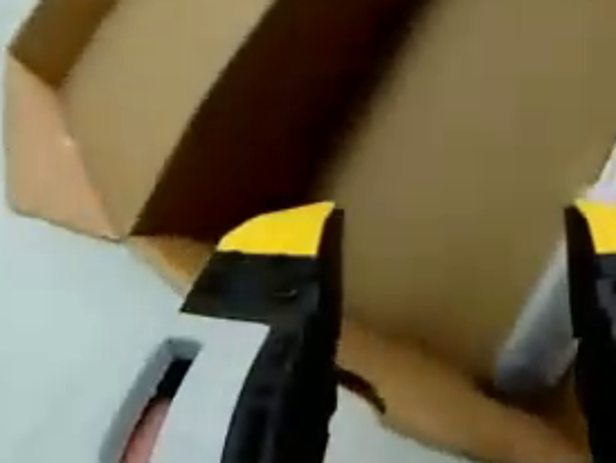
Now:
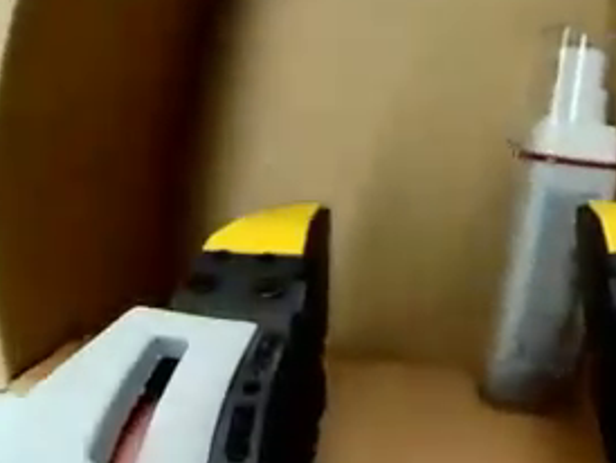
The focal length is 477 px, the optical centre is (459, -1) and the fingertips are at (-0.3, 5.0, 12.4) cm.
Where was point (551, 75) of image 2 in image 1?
[605, 158]
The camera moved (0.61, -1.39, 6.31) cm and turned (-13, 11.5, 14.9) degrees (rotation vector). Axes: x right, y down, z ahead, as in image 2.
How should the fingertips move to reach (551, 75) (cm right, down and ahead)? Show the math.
In image 1: (605, 158)
Lens distortion: too large to triangulate
Depth ≈ 14.6 cm
Right of the camera = (x - centre x) · depth / focal length = (551 - 459) · 14.6 / 477 = 2.8 cm
Down from the camera = (y - centre y) · depth / focal length = (75 - (-1)) · 14.6 / 477 = 2.3 cm
From the fingertips = (right, down, depth) - fingertips = (2.8, 2.3, 14.6) - (-0.3, 5.0, 12.4) = (3.1, -2.7, 2.2) cm
If I closed now, would that point be between the fingertips? no
